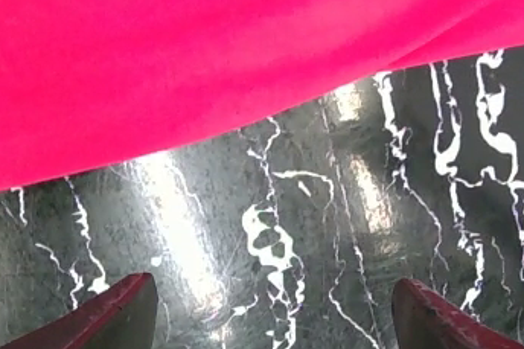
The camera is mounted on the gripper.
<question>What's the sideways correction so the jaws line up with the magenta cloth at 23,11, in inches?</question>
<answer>4 in to the left.</answer>
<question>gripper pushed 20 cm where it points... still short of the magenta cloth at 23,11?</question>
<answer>No.</answer>
